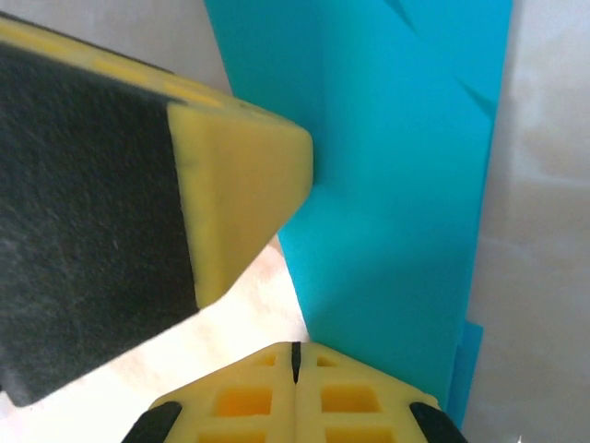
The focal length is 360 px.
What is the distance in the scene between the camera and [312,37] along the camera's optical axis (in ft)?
0.261

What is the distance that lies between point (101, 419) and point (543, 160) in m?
0.193

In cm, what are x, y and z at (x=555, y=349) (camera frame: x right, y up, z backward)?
(4.9, -2.3, -6.8)

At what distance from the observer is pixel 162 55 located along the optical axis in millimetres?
106

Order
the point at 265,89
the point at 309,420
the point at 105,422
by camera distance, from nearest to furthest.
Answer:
the point at 309,420
the point at 265,89
the point at 105,422

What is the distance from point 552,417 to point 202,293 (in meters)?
0.071

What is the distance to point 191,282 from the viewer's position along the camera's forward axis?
6.0cm

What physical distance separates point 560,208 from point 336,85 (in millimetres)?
49

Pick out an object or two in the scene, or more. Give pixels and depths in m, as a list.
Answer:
- paper plane [396,185]: 0.075 m

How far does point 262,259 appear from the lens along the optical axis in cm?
10.0

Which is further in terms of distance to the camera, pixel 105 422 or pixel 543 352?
pixel 105 422

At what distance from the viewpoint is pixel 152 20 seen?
4.18 inches

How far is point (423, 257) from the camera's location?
0.075m

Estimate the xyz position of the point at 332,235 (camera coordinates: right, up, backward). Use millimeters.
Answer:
(9, -2, -85)

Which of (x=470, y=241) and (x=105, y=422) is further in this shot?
(x=105, y=422)

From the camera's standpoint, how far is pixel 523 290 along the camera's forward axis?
6.9cm

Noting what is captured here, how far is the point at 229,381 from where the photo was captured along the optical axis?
71 millimetres

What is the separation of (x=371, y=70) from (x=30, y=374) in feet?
0.265
